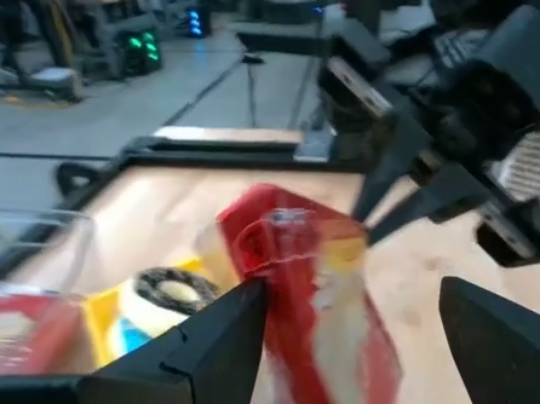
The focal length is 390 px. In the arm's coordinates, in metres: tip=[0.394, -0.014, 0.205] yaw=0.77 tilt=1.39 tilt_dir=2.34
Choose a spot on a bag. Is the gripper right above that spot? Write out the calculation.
Bag: pixel (306, 304)
Where the gripper would land: (349, 326)
Offset right in the image ≈ -0.013 m
Offset up in the image ≈ -0.003 m
Image right, in the arm's axes = (cos(yaw), sin(yaw)) = (cos(0.77), sin(0.77)) = (0.718, 0.696)
Image up, in the arm's axes = (-sin(yaw), cos(yaw)) = (-0.696, 0.718)
Move = offset right × image right + offset up × image up = -0.013 × (0.718, 0.696) + (-0.003) × (-0.696, 0.718) = (-0.007, -0.011) m
Target = tip + move = (0.394, -0.014) + (-0.007, -0.011) = (0.387, -0.025) m
Distance to move = √((-0.007)² + (-0.011)²) = 0.013 m
Lined up (within 0.02 m)? 0.013 < 0.02, so yes
